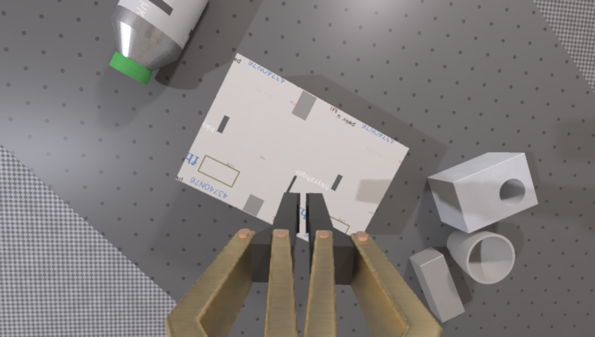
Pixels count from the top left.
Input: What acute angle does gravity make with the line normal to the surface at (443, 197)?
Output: 90°
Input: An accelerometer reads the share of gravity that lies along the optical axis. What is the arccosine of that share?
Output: 7°
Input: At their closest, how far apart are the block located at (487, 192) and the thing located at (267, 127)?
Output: 2.8 inches
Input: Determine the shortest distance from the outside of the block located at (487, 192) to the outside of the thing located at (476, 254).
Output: 0.3 inches
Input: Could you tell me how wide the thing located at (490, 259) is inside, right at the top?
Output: 2.0 inches
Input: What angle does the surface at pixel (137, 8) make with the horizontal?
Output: 4°
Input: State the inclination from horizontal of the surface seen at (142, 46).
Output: 43°
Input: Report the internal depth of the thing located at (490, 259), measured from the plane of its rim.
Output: 1.4 inches
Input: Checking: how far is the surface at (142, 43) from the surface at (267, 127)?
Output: 5.0 inches
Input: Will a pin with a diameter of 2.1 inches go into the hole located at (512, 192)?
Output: No
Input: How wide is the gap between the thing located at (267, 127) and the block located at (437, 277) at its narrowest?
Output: 3.9 inches
